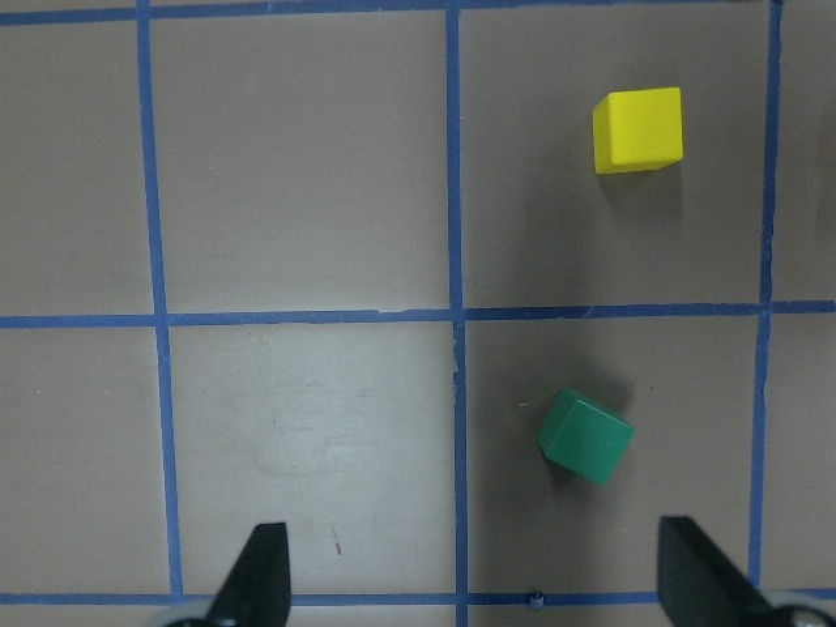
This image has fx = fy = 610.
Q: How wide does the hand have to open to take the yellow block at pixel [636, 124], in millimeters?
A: 60 mm.
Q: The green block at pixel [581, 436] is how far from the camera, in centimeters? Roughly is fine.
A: 43 cm.
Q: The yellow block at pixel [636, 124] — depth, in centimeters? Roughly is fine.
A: 41 cm.
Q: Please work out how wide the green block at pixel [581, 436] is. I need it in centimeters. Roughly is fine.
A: 6 cm.
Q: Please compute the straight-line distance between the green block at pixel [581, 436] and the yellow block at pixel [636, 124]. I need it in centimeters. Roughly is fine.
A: 22 cm.
